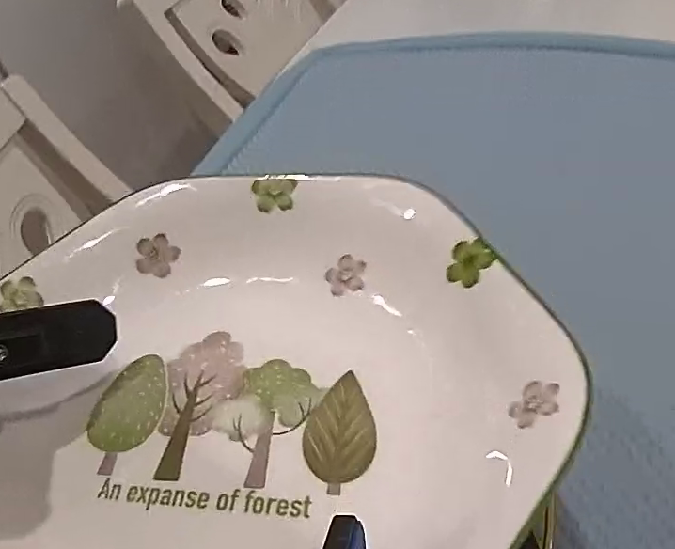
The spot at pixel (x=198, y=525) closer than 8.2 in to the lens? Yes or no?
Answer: yes
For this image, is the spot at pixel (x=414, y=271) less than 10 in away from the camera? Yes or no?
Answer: yes
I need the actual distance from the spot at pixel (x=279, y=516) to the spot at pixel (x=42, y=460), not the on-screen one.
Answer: approximately 3.3 in
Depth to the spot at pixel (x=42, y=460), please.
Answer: approximately 6.2 in
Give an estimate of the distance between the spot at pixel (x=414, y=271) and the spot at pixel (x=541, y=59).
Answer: approximately 15.4 in
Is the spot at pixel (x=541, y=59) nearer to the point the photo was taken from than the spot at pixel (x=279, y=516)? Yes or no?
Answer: no
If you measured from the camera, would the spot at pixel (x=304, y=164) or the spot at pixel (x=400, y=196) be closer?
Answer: the spot at pixel (x=400, y=196)
